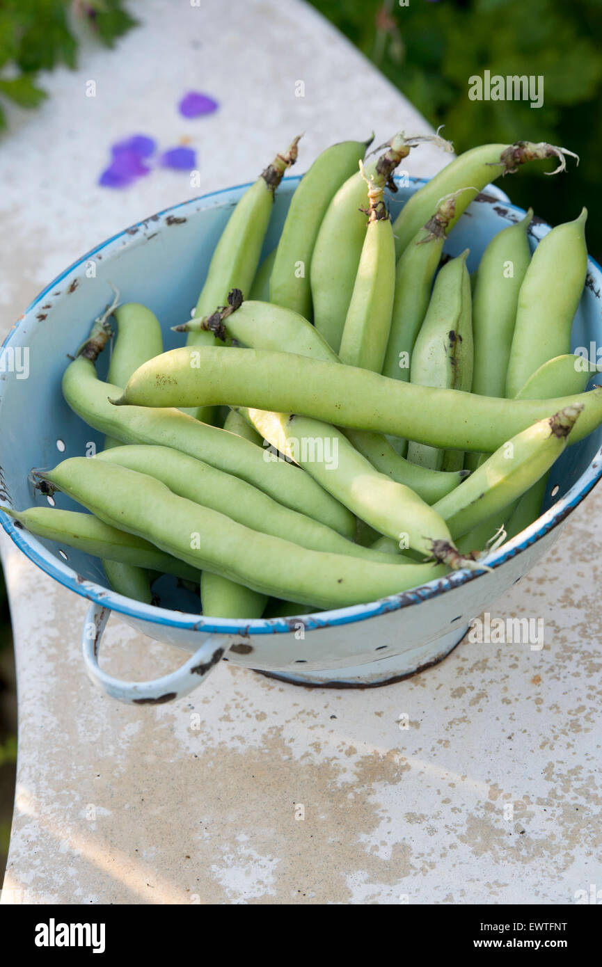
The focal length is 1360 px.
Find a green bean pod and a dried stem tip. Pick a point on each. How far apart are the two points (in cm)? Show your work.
Green bean pod: at (228, 540), depth ≈ 52.0 cm
Dried stem tip: at (532, 155), depth ≈ 61.4 cm
Gap across the image ≈ 21.6 cm
Depth gap = 61.4 − 52.0 = 9.4 cm
Distance = √(gap across the image² + depth gap²) = √(21.6² + 9.4²) = 23.6 cm
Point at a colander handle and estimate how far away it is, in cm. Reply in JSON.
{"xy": [156, 684], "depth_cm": 49.7}
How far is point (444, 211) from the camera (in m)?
0.611
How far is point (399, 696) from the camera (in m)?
0.631
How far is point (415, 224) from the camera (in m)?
0.635
